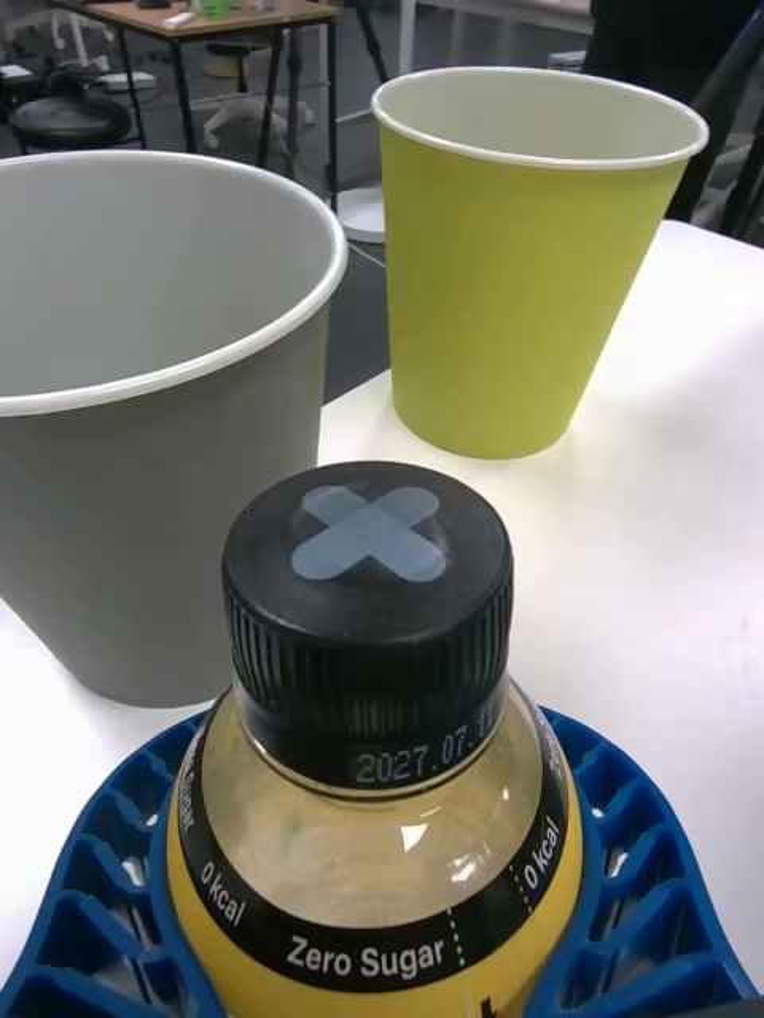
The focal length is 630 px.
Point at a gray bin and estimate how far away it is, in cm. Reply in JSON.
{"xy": [152, 352], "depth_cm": 36.8}
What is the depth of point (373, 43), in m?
2.745
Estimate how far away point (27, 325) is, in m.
0.325
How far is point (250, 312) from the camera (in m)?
0.343
